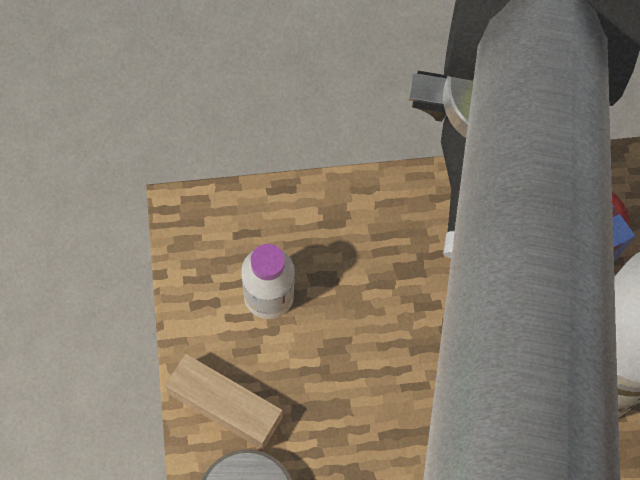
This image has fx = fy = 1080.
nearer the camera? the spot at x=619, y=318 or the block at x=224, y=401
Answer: spot at x=619, y=318
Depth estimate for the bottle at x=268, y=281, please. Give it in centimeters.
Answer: 95.7
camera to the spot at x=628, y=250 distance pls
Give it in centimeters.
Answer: 106.9
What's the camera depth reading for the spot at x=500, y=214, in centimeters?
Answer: 48.8
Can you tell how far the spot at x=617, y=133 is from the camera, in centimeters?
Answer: 207.4
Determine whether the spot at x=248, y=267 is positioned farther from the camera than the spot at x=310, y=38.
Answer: no
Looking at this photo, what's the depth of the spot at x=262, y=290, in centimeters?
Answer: 96.4
